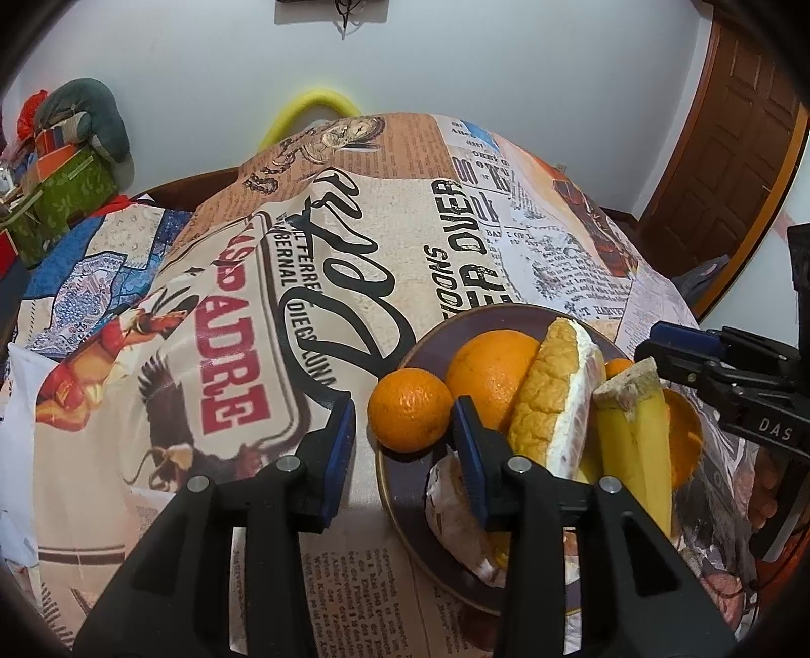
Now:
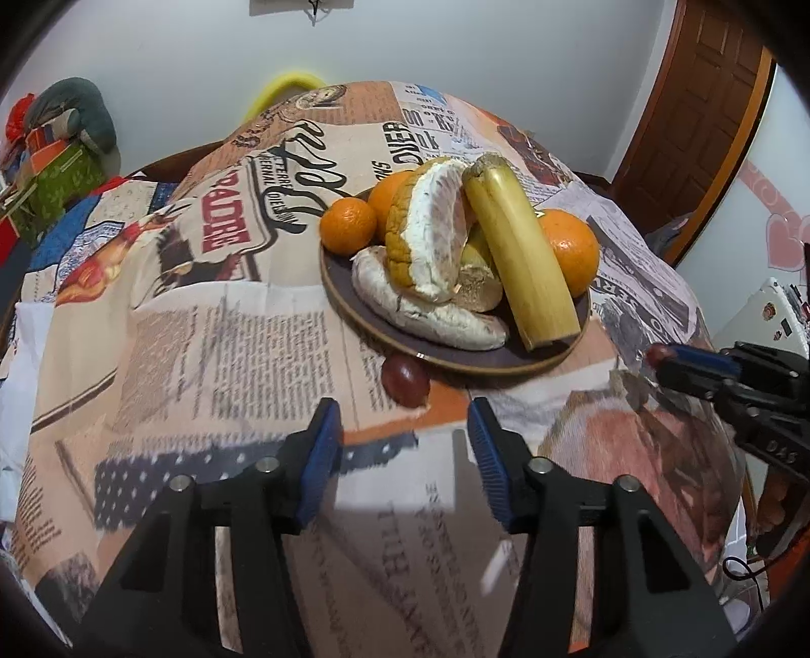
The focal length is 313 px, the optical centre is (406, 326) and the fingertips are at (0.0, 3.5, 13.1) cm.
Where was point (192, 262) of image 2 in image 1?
[192, 449]
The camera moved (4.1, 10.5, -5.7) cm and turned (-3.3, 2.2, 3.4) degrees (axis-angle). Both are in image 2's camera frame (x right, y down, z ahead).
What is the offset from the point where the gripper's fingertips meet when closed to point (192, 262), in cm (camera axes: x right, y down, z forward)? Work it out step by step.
Match in image 1: (192, 449)
Lens distortion: too large to triangulate
Depth ≈ 17.7 cm
Right of the camera ≈ -14.9 cm
Down from the camera ≈ -4.4 cm
Offset = (right, down, depth) - fingertips = (-14.9, -4.4, 17.7) - (0.0, 3.5, 13.1) = (-14.9, -7.9, 4.6) cm
Between the fingers? no
